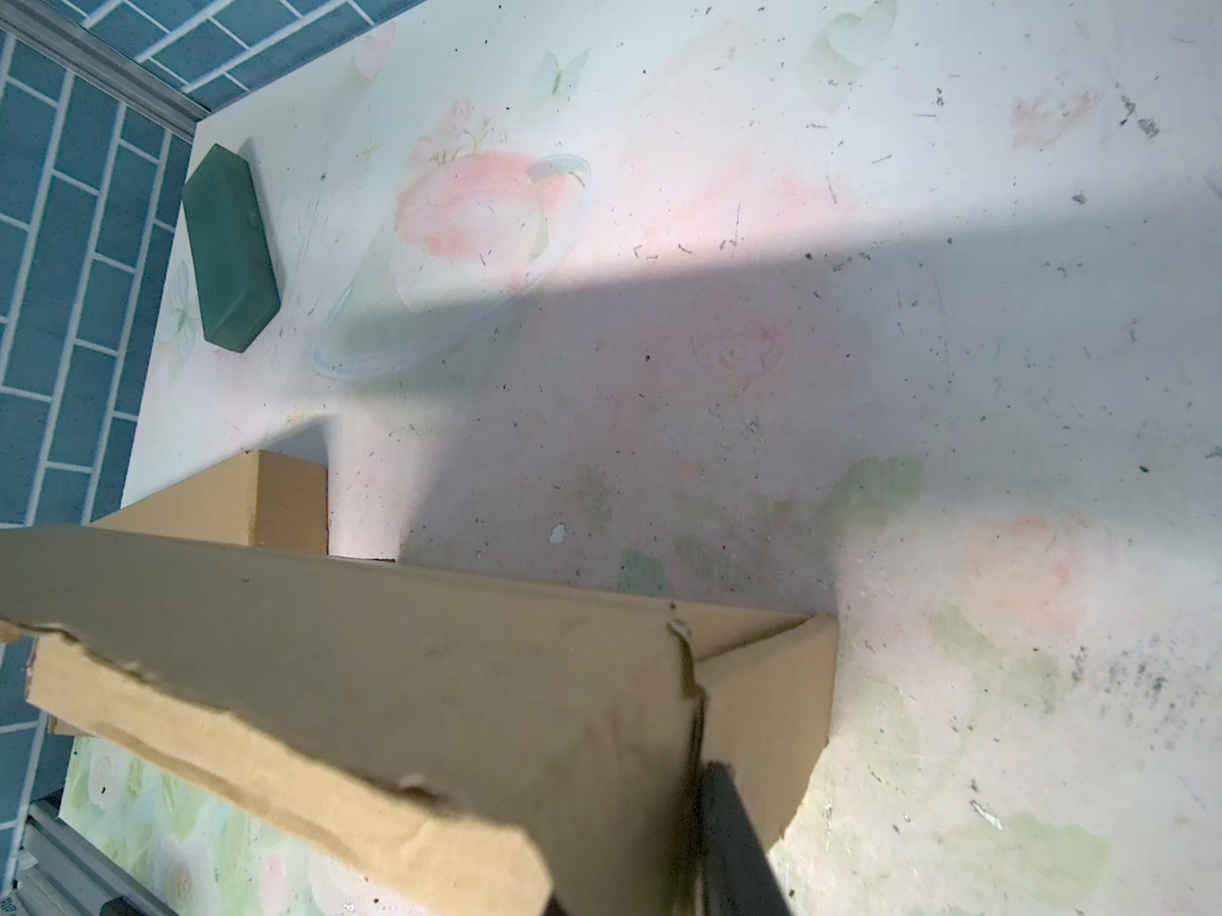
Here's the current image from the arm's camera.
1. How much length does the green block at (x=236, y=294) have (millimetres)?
201 mm
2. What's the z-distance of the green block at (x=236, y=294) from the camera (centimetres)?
45.3 cm
